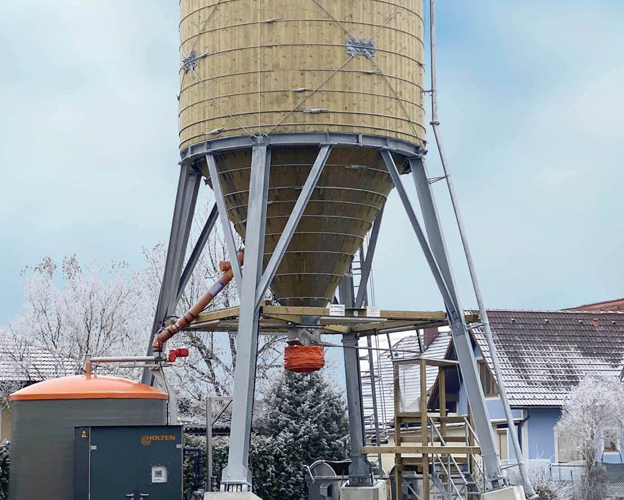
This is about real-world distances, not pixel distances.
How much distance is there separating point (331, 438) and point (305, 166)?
1645 cm

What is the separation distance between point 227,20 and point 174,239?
436cm

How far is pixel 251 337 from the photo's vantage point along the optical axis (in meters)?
19.3

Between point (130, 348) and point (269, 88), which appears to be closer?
point (269, 88)

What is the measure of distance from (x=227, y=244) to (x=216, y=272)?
65.3 ft

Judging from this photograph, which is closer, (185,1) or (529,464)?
(185,1)

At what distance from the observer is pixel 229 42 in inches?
823

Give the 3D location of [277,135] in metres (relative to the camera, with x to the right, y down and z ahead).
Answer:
(-0.62, -2.03, 20.31)

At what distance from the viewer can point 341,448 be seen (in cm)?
3545

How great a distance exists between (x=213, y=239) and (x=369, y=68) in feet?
64.9

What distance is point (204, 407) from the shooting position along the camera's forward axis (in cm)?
3796

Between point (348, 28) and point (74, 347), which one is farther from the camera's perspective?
point (74, 347)

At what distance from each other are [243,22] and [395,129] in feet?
11.1

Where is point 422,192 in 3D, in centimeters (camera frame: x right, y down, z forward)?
(206, -107, 2131)

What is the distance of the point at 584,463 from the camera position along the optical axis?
3574cm

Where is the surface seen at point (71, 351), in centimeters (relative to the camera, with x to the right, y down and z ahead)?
(-846, 358, 4025)

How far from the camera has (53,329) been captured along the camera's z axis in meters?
40.9

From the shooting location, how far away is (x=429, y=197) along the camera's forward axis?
21202 mm

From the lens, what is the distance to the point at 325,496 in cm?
2723

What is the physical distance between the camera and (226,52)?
20937 mm

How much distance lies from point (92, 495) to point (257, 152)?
673 centimetres
